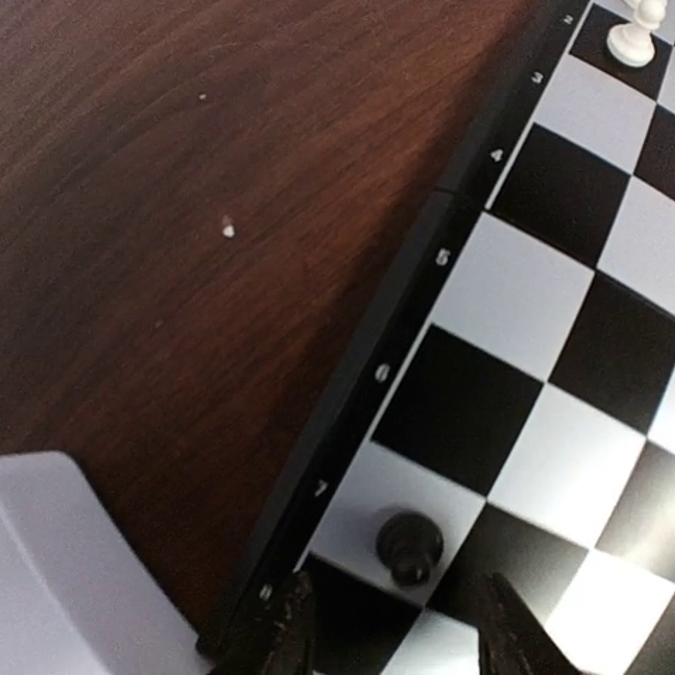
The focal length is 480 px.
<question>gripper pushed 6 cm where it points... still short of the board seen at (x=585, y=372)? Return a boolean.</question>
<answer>False</answer>
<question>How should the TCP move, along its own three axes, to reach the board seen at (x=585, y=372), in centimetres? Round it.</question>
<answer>Move 5 cm to the right, 4 cm up and 4 cm forward.</answer>
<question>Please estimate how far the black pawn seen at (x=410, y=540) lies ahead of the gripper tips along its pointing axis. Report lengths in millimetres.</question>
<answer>About 12 mm, forward only.</answer>
